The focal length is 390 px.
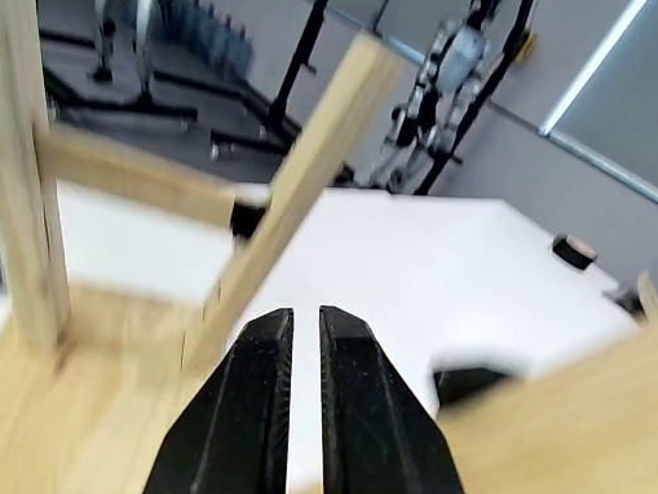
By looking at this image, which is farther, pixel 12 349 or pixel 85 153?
pixel 12 349

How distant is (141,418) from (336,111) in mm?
197

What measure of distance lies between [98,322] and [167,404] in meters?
0.08

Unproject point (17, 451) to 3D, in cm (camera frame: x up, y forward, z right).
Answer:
(-10.1, 18.0, -15.4)

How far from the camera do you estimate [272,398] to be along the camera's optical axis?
6.2 centimetres

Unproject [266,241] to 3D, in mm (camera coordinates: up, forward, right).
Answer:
(3, 207, -33)

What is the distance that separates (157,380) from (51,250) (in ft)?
0.32

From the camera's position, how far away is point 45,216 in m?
0.19

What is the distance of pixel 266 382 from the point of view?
66 millimetres

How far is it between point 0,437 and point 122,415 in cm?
5.5

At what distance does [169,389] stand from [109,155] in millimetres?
141

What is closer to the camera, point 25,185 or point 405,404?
point 405,404

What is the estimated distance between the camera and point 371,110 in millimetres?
187

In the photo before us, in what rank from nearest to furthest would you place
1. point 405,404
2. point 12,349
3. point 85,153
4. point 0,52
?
point 405,404
point 0,52
point 85,153
point 12,349

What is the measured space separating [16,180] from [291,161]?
12.0 centimetres

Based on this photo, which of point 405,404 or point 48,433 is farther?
point 48,433

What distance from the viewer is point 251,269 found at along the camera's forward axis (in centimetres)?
21.4

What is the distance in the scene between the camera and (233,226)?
0.20 m

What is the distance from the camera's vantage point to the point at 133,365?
240 millimetres

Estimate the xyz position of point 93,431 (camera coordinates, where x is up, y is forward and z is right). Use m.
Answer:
(-0.100, 0.201, -0.128)

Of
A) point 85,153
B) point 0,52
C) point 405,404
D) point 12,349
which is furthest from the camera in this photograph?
point 12,349

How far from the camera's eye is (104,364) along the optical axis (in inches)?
9.20

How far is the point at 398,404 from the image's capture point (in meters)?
0.06
